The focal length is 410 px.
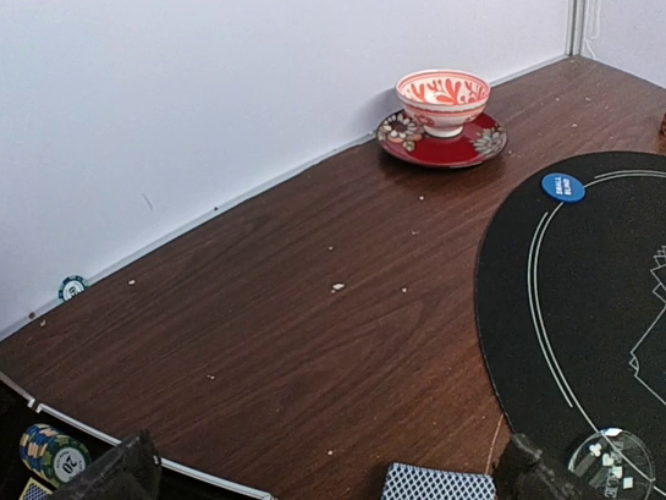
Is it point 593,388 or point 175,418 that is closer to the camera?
point 593,388

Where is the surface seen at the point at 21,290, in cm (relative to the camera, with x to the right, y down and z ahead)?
(-35.4, 4.6, 37.4)

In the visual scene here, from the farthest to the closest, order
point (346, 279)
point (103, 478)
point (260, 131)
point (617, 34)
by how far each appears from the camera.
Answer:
point (617, 34)
point (260, 131)
point (346, 279)
point (103, 478)

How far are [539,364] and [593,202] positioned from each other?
21.2 cm

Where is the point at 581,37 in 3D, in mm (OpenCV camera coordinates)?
(542, -461, 703)

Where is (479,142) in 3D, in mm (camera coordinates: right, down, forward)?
(177, -129, 464)

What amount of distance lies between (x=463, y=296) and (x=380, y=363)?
0.089m

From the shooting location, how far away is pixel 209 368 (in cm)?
30.0

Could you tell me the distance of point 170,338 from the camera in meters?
0.327

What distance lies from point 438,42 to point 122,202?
0.472 metres

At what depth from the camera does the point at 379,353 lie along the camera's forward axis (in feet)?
0.957

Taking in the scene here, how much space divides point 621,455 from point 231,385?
27.6 cm

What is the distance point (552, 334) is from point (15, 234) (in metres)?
0.511

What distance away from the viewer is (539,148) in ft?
1.487

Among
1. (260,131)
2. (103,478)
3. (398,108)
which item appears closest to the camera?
(103,478)

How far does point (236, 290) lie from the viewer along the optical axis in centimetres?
35.7

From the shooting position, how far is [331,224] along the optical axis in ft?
1.324

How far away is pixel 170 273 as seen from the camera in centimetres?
38.7

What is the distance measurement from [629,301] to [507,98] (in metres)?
0.394

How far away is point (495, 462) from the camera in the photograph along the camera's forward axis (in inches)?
8.59

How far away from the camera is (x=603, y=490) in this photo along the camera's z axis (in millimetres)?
181

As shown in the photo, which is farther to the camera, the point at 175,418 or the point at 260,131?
the point at 260,131

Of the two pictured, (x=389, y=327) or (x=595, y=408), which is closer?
(x=595, y=408)
